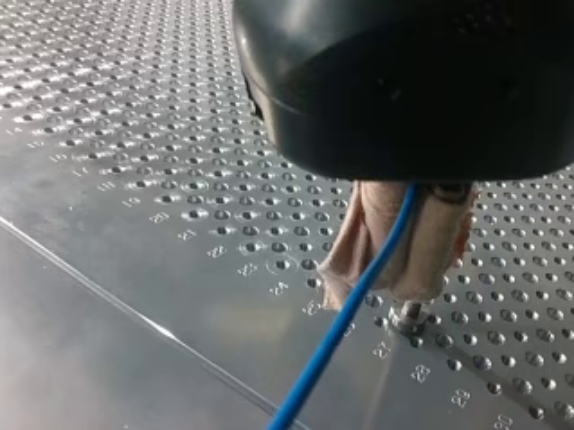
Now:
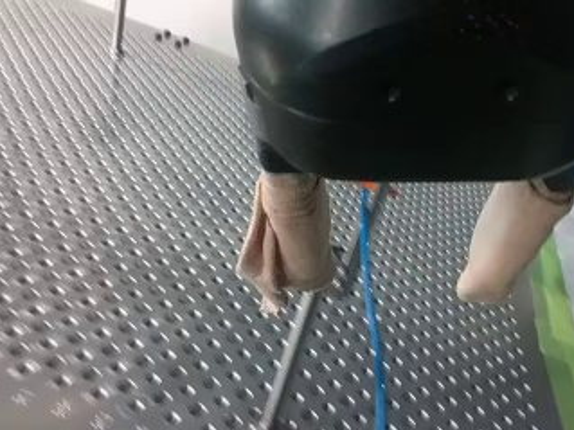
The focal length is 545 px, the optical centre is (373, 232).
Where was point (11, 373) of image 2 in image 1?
[185, 218]
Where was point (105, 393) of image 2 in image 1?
[260, 251]
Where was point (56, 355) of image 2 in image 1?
[227, 212]
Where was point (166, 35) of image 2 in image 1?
out of view
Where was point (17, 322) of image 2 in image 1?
[202, 181]
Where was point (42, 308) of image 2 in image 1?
[226, 175]
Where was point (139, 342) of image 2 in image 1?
[303, 218]
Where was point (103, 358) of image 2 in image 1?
[267, 223]
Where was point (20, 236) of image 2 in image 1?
[225, 119]
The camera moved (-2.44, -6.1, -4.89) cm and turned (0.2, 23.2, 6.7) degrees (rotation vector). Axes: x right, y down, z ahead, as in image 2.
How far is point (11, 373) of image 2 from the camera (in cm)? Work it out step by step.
Match in image 1: (185, 218)
Lens distortion: small
Corrected for the turn = (185, 218) rotated by (-0.2, -23.2, -6.7) degrees = (-122, 260)
Disparity in x = -122 - 11 = -133 px
Pixels from centre = -122 - 373 = -495 px
Depth = (focal length * move right - pixels from centre * move ahead) / disparity = (545 * (-2.44) - (-495) * (-4.89)) / (-133) = (-1329.8 - 2420.55) / (-133) = -3750.35 / (-133) = 28.2 cm
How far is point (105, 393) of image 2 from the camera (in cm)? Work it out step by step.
Match in image 1: (260, 251)
Lens distortion: small
Corrected for the turn = (260, 251) rotated by (-0.2, -23.2, -6.7) degrees = (-3, 287)
Disparity in x = -3 - 105 = -108 px
Pixels from centre = -3 - 373 = -376 px
Depth = (focal length * move right - pixels from centre * move ahead) / disparity = (545 * (-2.44) - (-376) * (-4.89)) / (-108) = (-1329.8 - 1838.64) / (-108) = -3168.44 / (-108) = 29.3 cm
